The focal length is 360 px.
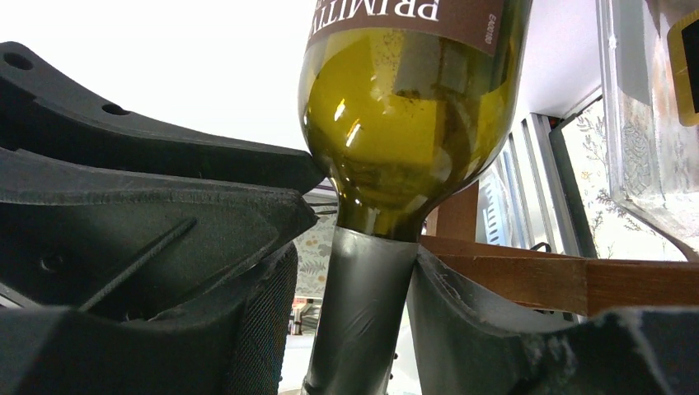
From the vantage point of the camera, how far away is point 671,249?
0.961 feet

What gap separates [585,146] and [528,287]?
356 mm

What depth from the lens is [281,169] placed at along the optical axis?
13.0cm

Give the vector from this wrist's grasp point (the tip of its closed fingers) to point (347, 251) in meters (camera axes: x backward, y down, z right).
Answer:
(0.040, -0.003, -0.001)

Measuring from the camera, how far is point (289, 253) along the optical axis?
0.417 feet

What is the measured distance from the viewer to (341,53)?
0.10 meters

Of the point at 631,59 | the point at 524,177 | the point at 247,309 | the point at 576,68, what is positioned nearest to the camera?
the point at 247,309

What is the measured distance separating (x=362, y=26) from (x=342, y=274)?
0.07 m

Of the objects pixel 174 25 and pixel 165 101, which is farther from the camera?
pixel 165 101

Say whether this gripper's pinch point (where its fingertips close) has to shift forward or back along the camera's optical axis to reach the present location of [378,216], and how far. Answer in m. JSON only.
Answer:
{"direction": "back", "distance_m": 0.041}

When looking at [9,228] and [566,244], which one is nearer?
[9,228]

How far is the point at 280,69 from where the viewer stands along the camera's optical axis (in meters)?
0.44

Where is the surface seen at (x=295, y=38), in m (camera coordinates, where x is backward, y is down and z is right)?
(-0.395, -0.182, -0.064)

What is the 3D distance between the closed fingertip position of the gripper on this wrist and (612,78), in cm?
13.9

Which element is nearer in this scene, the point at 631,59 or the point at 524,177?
the point at 631,59

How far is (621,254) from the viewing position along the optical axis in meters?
0.33

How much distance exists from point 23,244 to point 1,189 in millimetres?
24

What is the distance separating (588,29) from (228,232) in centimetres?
42.9

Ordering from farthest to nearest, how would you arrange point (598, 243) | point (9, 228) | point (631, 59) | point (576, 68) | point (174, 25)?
point (576, 68), point (174, 25), point (598, 243), point (631, 59), point (9, 228)

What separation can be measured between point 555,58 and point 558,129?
90 mm

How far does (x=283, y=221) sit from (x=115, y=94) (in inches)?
19.82

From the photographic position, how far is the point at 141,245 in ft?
0.37

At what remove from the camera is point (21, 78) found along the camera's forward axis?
0.12m

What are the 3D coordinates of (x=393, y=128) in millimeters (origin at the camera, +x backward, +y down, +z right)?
(-95, -19, 11)

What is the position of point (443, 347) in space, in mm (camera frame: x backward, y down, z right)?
(-86, 35, 22)

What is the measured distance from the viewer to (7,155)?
99mm

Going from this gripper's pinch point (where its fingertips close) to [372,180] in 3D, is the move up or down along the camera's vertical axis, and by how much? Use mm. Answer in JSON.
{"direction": "up", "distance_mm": 24}
